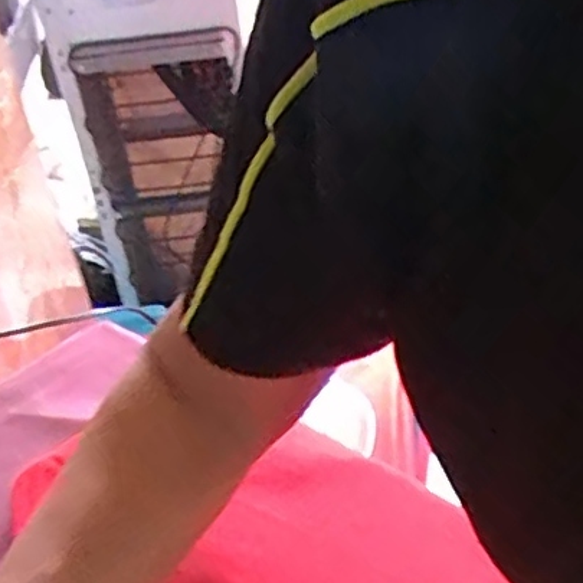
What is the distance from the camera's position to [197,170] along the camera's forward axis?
1.441m

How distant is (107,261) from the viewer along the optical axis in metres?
1.610

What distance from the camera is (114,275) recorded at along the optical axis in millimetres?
1555

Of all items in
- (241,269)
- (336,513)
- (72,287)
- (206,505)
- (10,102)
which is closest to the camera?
(241,269)

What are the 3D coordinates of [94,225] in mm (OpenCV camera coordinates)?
(-427, -143, 1729)

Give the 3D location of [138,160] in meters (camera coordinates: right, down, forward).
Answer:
(-0.263, -0.225, 1.380)

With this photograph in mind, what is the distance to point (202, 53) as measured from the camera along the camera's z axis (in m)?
1.333

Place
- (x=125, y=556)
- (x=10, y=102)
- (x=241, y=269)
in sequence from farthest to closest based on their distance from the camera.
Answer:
1. (x=10, y=102)
2. (x=125, y=556)
3. (x=241, y=269)

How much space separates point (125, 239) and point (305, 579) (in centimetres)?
122.2

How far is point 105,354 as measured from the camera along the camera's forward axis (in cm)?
52.7

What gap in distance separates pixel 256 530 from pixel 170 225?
3.694 feet

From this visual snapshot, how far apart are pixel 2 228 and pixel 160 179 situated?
0.585 metres

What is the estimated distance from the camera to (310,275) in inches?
11.94

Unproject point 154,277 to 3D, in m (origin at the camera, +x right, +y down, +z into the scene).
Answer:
(-0.272, -0.028, 1.588)

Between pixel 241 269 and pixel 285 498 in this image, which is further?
pixel 285 498

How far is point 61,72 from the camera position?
1.342 metres

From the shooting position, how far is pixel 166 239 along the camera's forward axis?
152.4cm

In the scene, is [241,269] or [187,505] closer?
[241,269]

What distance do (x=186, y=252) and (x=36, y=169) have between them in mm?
625

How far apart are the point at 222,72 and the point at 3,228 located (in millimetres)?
618

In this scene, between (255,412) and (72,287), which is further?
(72,287)

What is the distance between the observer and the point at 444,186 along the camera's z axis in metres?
0.298

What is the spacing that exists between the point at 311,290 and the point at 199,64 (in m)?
1.111
